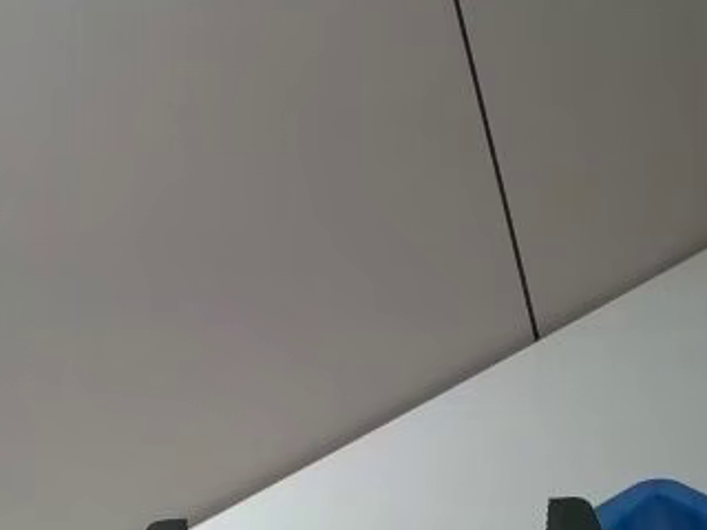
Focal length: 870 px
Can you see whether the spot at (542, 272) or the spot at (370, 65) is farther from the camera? the spot at (542, 272)
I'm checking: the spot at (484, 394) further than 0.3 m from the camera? yes
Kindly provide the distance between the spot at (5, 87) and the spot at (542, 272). approximately 0.396 m
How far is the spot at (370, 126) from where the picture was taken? approximately 0.568 m
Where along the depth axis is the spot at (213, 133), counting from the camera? approximately 0.520 m
